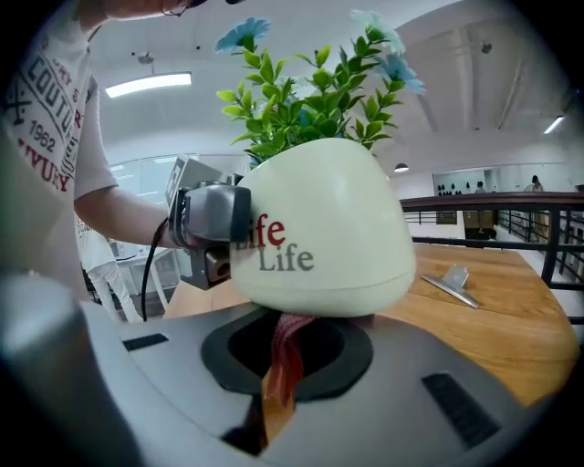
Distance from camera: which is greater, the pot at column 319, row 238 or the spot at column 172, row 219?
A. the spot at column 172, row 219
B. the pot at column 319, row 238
A
